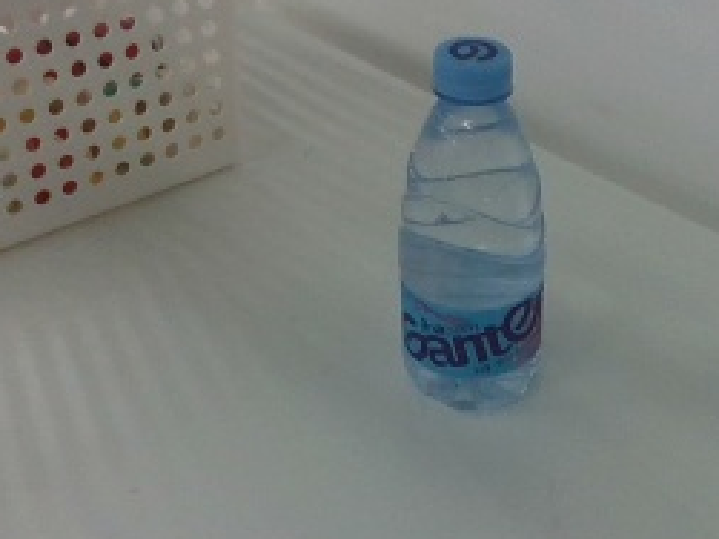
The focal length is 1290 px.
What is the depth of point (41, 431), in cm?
57.8
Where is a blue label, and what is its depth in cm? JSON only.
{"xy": [471, 345], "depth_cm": 57.6}
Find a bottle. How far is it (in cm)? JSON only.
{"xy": [471, 242], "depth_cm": 54.6}
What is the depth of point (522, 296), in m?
0.568
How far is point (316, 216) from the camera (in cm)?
72.5
